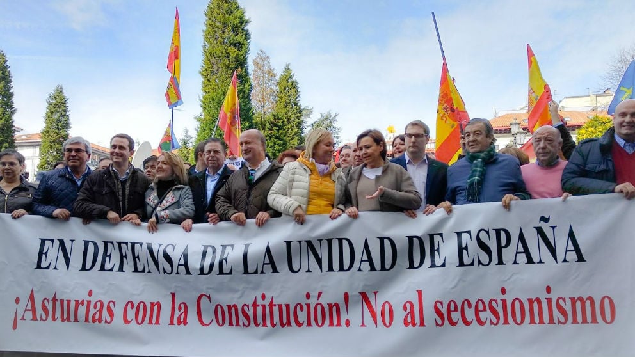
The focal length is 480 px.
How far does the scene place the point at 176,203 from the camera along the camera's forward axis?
165 inches

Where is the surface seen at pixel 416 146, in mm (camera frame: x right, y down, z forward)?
(859, -281, 4172)

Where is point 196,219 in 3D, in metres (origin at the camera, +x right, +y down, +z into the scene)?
(-1.10, 0.37, 4.35)

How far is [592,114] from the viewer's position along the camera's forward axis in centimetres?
5688

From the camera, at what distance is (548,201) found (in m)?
3.45

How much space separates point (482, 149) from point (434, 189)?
1.72ft

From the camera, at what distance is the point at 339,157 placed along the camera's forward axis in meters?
6.45

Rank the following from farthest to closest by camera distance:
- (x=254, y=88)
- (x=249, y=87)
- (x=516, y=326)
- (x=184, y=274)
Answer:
(x=254, y=88), (x=249, y=87), (x=184, y=274), (x=516, y=326)

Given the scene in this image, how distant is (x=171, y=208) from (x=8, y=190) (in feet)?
5.92

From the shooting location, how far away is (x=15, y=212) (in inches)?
164

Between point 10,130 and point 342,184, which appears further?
point 10,130

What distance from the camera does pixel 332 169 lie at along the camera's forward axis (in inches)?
151

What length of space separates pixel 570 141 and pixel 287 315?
350cm

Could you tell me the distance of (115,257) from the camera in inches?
160

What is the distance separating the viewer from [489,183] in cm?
365

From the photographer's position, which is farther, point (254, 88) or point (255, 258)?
point (254, 88)

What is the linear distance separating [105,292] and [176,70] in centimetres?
707

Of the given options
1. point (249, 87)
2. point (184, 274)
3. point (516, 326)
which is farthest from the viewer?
point (249, 87)

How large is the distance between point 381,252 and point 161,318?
184 cm

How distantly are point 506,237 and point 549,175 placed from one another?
0.75 m

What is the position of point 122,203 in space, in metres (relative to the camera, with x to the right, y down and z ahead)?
(-1.71, 0.22, 4.20)

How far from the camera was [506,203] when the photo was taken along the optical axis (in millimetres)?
3467

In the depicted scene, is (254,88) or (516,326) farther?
(254,88)
